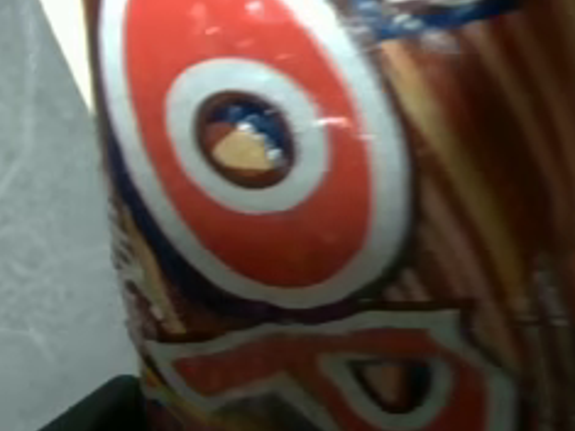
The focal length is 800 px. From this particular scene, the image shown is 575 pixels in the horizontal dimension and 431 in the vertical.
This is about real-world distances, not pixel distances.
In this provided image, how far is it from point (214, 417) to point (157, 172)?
2.7cm

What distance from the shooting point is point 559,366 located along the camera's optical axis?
70mm

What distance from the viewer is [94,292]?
0.11 m

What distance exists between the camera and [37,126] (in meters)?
0.10

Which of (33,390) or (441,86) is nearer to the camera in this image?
(441,86)

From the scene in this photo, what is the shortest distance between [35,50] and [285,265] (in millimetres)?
47

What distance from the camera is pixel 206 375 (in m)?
0.07

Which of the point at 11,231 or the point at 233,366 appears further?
the point at 11,231

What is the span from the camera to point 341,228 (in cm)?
6.1

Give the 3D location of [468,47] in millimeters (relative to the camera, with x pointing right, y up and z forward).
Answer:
(12, 11, 53)

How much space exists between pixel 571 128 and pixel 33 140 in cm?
6.6

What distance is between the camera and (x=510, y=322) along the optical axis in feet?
0.21

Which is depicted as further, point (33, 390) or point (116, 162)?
point (33, 390)

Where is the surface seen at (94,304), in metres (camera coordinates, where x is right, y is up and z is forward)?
(-0.024, -0.011, 0.108)

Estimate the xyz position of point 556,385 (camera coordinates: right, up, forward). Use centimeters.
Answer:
(2.5, -1.5, 7.1)

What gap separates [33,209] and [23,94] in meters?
0.01

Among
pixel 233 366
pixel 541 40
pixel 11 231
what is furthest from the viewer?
pixel 11 231

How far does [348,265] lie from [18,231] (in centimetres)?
5.6

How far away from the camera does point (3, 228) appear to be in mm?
104

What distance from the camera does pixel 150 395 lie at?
3.18 inches

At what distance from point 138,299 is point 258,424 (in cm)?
1.6

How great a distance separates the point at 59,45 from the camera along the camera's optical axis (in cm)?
9.2

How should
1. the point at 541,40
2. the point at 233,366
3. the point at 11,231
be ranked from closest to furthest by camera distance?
the point at 541,40
the point at 233,366
the point at 11,231
